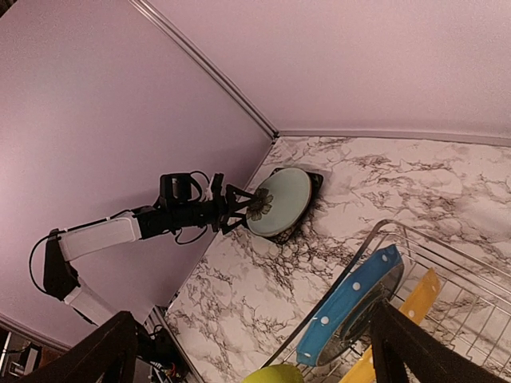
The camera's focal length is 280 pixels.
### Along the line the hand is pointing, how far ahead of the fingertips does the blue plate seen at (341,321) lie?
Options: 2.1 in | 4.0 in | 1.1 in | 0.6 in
4.0 in

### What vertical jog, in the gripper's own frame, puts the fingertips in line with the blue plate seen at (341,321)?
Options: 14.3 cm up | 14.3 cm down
14.3 cm down

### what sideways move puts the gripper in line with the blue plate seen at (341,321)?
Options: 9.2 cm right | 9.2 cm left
9.2 cm right

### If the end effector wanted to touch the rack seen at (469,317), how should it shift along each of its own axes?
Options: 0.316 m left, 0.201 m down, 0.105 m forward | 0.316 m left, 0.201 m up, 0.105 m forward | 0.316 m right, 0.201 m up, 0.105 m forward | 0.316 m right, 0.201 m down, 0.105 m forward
0.316 m right, 0.201 m down, 0.105 m forward

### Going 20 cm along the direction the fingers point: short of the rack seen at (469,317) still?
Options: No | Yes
No

